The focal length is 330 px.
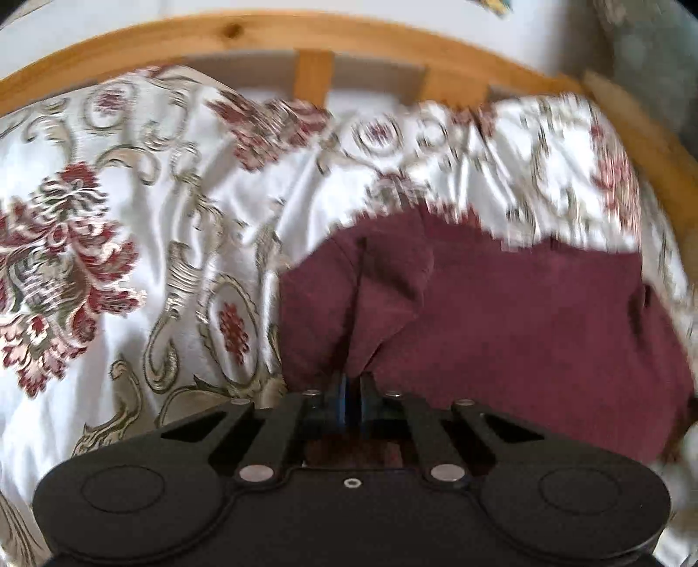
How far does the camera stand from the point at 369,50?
1.120ft

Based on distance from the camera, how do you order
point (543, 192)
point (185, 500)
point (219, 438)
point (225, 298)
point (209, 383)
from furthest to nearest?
point (543, 192) > point (225, 298) > point (209, 383) > point (219, 438) > point (185, 500)

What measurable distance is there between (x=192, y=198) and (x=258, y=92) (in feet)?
0.70

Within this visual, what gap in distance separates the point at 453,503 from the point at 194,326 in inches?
7.34

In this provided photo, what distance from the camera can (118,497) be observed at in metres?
0.04

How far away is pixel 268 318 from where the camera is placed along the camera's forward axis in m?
0.21

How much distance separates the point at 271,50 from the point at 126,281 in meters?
0.33

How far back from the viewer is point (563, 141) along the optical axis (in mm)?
367

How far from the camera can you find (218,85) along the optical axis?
1.025 feet

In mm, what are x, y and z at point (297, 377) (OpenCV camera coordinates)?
(-33, 46, 190)

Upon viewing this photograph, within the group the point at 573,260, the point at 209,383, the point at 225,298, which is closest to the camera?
the point at 209,383

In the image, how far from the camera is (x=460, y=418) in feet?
0.28

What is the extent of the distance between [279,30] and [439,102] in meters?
0.27

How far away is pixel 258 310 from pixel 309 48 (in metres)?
0.34

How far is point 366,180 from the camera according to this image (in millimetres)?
323

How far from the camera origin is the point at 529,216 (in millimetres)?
329

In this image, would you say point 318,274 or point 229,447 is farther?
point 318,274

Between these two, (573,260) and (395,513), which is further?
(573,260)

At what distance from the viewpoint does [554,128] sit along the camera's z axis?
1.228 ft

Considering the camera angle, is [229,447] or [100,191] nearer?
[229,447]

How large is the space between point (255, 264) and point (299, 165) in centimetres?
13.9

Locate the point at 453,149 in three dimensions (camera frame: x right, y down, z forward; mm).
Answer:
(126, -190, 367)

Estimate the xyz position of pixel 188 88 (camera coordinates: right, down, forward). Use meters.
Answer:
(-0.187, -0.243, 0.280)
